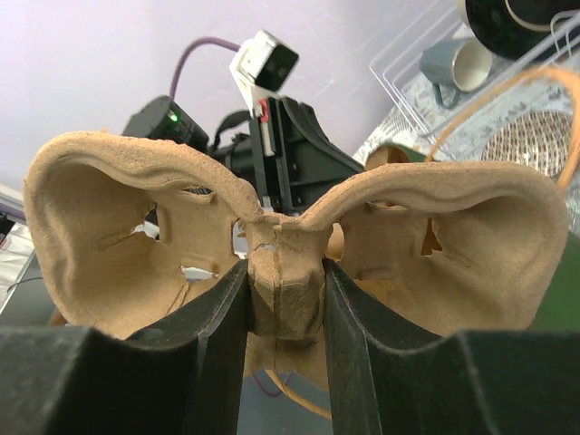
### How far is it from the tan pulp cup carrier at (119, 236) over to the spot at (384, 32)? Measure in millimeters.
Approx. 788 mm.

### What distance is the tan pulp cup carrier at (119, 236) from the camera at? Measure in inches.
Approx. 6.4 in.

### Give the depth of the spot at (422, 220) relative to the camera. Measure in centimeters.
Approx. 15.5 cm.

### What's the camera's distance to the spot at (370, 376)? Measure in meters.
Approx. 0.062 m.

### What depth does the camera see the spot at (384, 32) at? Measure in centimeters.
Approx. 76.7 cm.

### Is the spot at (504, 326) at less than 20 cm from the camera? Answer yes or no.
Yes.

